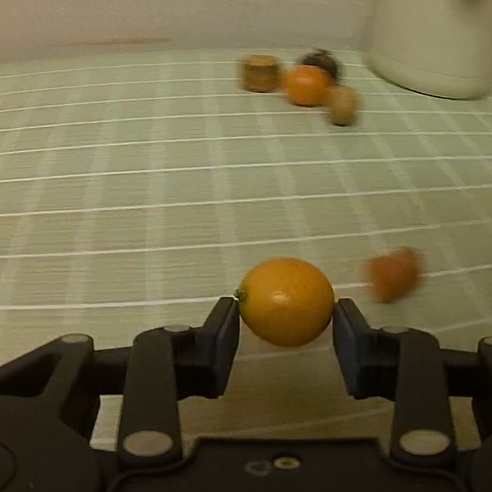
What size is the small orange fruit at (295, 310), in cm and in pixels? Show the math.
Real span ≈ 3.0 cm
Endpoints: (253, 267), (319, 334)
Span in pixels = √((319 − 253)² + (334 − 267)²) = 94 px
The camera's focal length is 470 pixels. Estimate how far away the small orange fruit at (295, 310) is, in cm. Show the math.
Depth = focal length × real span ÷ span in pixels = 470 × 3.0 ÷ 94 = 15.0 cm
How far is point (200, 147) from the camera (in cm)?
29.8
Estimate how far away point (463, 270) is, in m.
0.226
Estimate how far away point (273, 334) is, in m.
0.143
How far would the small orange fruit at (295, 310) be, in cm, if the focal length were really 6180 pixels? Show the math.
Depth = focal length × real span ÷ span in pixels = 6180 × 3.0 ÷ 94 = 197.2 cm
